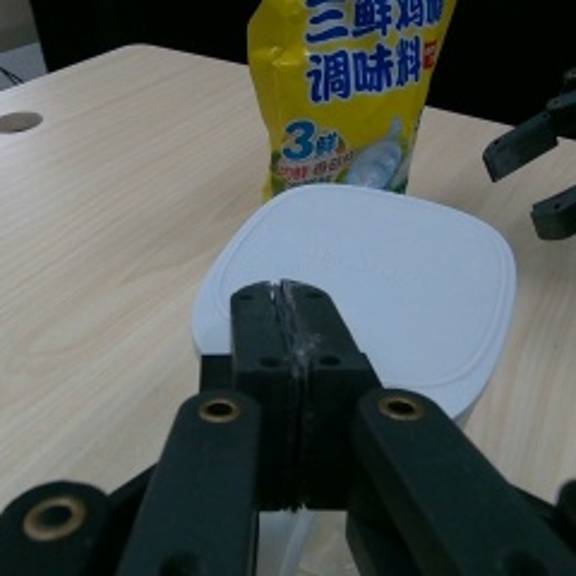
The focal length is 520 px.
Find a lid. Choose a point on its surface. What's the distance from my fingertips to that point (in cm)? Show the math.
Where the fingertips would meet: at (279, 322), depth ≈ 11.4 cm
Lid: at (409, 262), depth ≈ 13.8 cm
Ahead = object depth - fingertip depth = 13.8 - 11.4 = 2.4 cm
Right of the fingertips ≈ 3.7 cm
Down from the fingertips ≈ -1.4 cm
Straight-line distance = sqrt(ahead^2 + right^2 + down^2) = sqrt(2.4^2 + 3.7^2 + (-1.4)^2) = 4.6 cm
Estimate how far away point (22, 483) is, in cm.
21.8
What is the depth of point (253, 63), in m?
0.242
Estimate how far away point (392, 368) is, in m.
0.100
